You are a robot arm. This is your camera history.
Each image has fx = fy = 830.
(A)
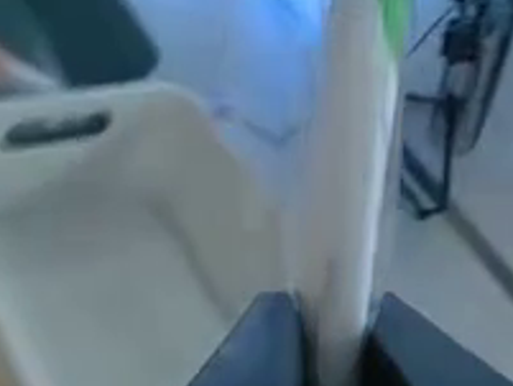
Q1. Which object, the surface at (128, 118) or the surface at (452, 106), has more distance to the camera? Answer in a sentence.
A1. Looking at the surface at (128, 118) and the surface at (452, 106), the one further back is the surface at (452, 106).

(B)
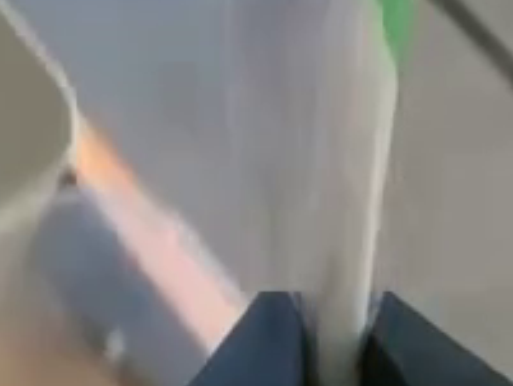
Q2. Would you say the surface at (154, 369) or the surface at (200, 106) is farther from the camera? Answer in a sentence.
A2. Of the pair the surface at (154, 369) and the surface at (200, 106), the one farther out is the surface at (200, 106).

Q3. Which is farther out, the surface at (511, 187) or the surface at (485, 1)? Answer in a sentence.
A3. Comparing the surface at (511, 187) with the surface at (485, 1), the object at greater depth is the surface at (485, 1).

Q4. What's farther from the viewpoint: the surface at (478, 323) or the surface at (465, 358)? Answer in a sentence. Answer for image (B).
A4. As for the surface at (478, 323) and the surface at (465, 358), the farther away is the surface at (478, 323).

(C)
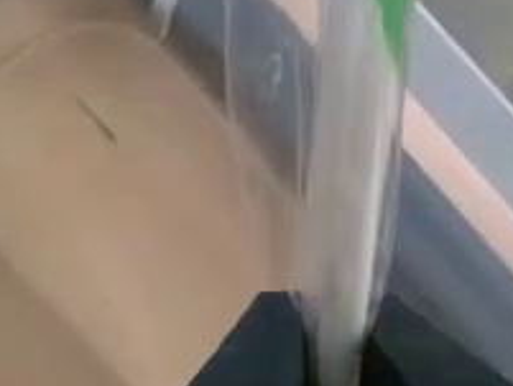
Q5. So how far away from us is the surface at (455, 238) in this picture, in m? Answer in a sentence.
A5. The z-distance from the camera to the surface at (455, 238) is 0.19 metres.

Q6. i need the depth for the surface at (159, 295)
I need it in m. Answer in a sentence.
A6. The depth of the surface at (159, 295) is 0.20 metres.

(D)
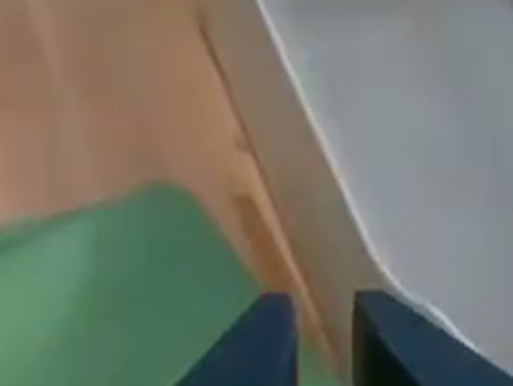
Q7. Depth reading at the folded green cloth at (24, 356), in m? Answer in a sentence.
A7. Looking through the camera, the folded green cloth at (24, 356) is about 0.22 metres away.

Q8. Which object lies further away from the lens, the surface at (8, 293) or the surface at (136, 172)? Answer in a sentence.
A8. In this photo, of the surface at (8, 293) and the surface at (136, 172), the more distant one is the surface at (136, 172).

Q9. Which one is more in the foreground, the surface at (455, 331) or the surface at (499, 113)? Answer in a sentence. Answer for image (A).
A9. Of the surface at (455, 331) and the surface at (499, 113), the one in front from the camera's view is the surface at (455, 331).

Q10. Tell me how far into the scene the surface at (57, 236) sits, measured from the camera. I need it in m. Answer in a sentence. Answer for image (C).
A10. In camera coordinates, the surface at (57, 236) has a depth of 0.19 metres.

